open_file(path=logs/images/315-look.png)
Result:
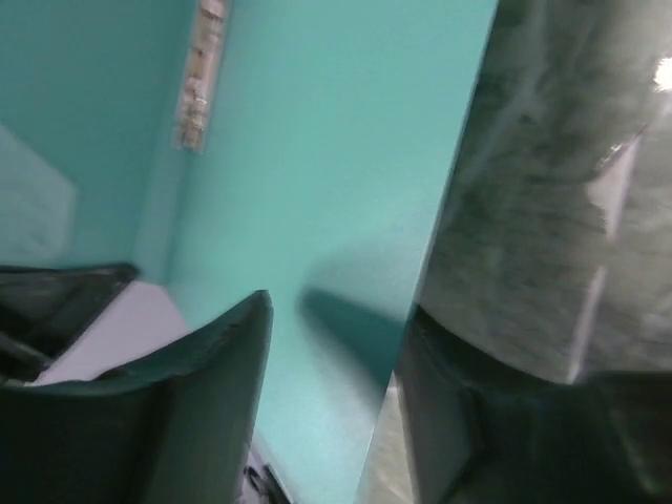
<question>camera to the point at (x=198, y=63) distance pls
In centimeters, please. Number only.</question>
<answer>25.0</answer>
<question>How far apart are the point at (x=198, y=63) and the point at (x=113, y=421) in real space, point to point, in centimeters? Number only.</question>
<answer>24.8</answer>
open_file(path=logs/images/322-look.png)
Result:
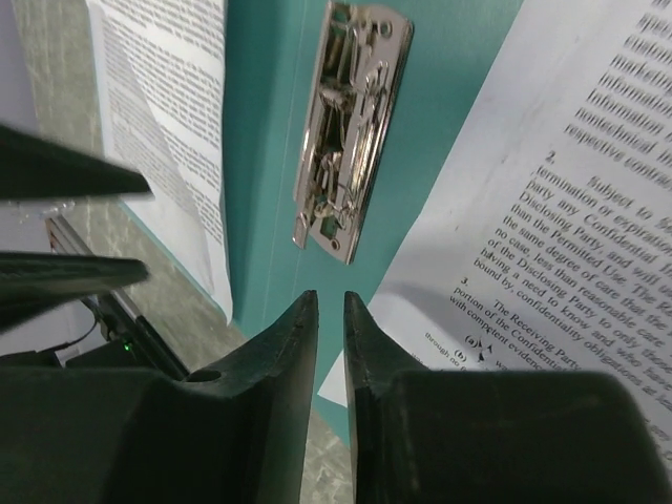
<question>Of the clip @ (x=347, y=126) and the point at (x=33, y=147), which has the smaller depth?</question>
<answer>point at (x=33, y=147)</answer>
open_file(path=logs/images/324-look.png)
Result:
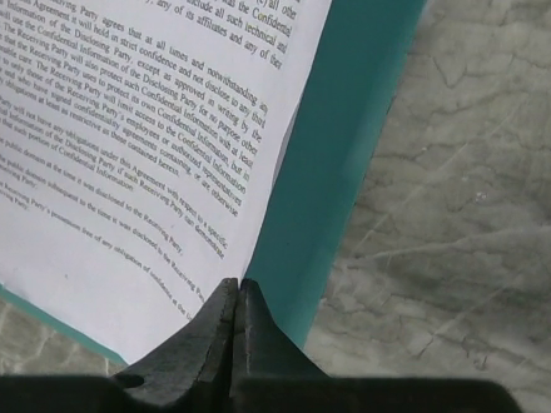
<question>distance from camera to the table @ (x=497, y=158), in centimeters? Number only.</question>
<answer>14.5</answer>
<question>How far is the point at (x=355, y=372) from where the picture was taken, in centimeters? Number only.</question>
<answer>18.9</answer>
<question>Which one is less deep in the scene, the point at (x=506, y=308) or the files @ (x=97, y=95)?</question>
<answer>point at (x=506, y=308)</answer>
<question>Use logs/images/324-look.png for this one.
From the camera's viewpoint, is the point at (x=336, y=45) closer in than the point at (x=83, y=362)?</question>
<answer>Yes.</answer>
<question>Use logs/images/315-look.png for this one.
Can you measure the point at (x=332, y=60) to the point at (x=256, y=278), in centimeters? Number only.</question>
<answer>10.0</answer>
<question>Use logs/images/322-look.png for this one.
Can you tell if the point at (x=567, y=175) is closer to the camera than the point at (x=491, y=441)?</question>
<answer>No.</answer>
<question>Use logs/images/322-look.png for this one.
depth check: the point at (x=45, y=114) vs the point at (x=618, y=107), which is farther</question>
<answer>point at (x=45, y=114)</answer>
